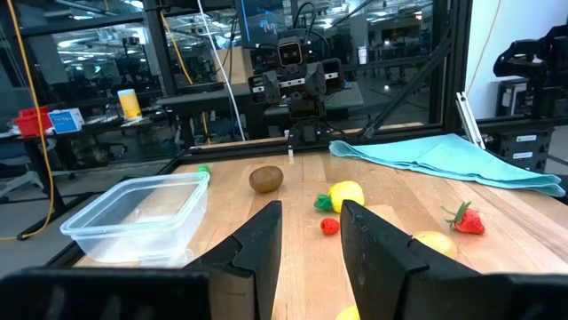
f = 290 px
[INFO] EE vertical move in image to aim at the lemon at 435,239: Down.
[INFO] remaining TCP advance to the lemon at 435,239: 0.168 metres.
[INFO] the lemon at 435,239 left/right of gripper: Right.
